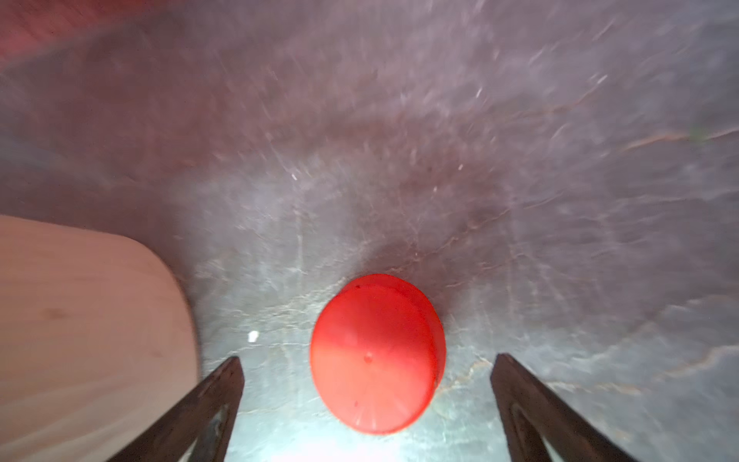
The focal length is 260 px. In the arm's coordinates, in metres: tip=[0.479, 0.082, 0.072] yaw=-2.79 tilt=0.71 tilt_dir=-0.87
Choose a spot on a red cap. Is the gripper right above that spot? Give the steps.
Red cap: at (376, 355)
Going straight down, the gripper lands at: (383, 353)
Gap right in the image ~ -0.004 m
Gap up in the image ~ -0.002 m
Image right, in the arm's axes = (cos(yaw), sin(yaw)) = (cos(-2.79), sin(-2.79)) = (-0.939, -0.344)
Image up, in the arm's axes = (-sin(yaw), cos(yaw)) = (0.344, -0.939)
Move = gap right * image right + gap up * image up = -0.004 * (-0.939, -0.344) + (-0.002) * (0.344, -0.939) = (0.003, 0.003) m
Target = tip + move = (0.479, 0.082) + (0.003, 0.003) = (0.482, 0.085) m
Distance to move = sqrt(0.003**2 + 0.003**2) = 0.004 m
Lined up (within 0.02 m)? 0.004 < 0.02, so yes
